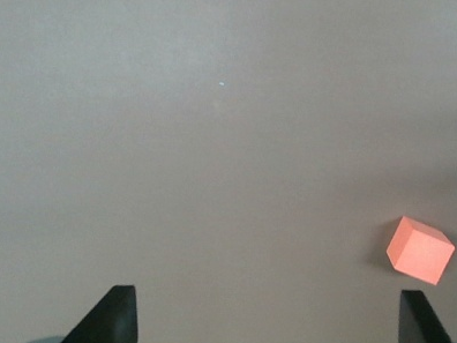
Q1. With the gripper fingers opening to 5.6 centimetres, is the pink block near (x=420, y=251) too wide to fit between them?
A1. yes

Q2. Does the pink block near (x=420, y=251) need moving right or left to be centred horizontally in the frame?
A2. left

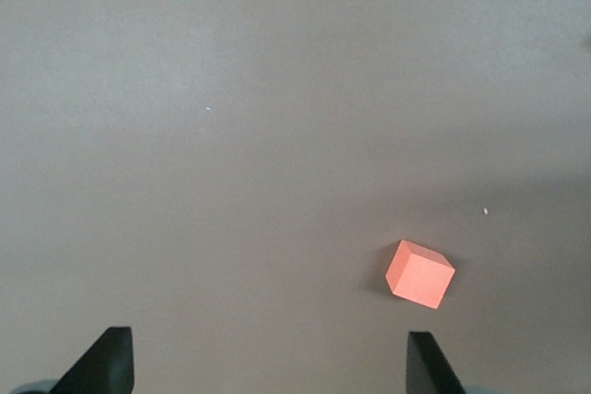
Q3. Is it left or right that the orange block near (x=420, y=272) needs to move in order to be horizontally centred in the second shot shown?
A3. left

